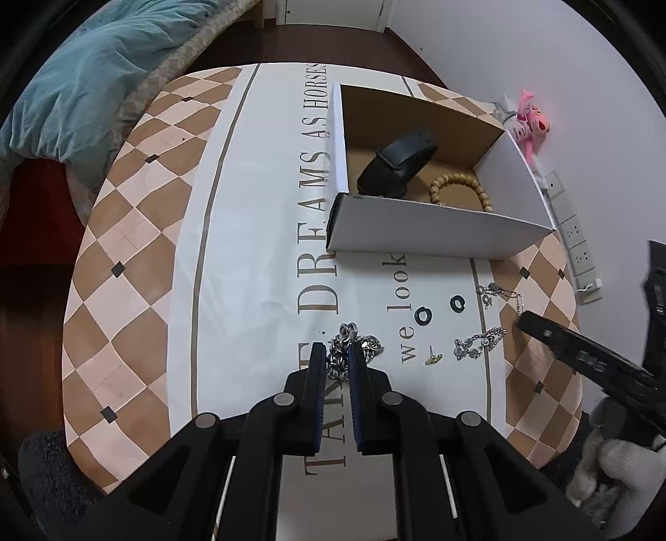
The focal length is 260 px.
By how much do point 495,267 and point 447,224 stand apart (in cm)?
10.4

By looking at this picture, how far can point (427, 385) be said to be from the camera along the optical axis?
167mm

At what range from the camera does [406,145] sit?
0.17 m

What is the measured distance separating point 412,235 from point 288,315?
3.89 inches

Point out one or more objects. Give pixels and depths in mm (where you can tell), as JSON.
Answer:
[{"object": "thin silver bracelet", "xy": [478, 345]}, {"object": "chunky silver chain", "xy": [354, 339]}, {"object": "white cardboard box", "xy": [437, 232], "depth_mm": 159}, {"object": "wooden bead bracelet", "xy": [458, 187]}, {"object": "black band", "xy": [396, 166]}, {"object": "teal blanket", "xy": [83, 83]}]

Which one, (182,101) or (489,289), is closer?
(489,289)

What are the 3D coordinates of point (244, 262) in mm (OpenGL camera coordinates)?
(-64, 15, -175)

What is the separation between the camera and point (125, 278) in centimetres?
15.5

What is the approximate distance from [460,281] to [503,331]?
62 millimetres

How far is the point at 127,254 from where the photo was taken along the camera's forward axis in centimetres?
16.1

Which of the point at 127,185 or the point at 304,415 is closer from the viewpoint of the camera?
the point at 304,415

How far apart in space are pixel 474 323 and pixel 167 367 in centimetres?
23.7

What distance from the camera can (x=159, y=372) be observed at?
141mm

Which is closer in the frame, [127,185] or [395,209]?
[395,209]

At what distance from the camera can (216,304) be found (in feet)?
0.54

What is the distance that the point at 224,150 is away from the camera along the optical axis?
8.03 inches

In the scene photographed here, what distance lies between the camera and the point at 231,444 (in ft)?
0.21

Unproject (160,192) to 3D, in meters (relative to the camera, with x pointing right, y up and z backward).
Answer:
(-0.157, 0.081, -0.182)
